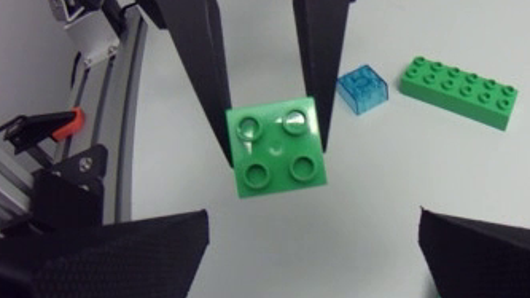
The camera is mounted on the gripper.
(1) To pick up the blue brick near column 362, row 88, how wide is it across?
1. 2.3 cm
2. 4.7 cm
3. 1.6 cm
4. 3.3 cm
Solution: 4
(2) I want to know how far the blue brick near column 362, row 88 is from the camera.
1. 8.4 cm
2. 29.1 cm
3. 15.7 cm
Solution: 2
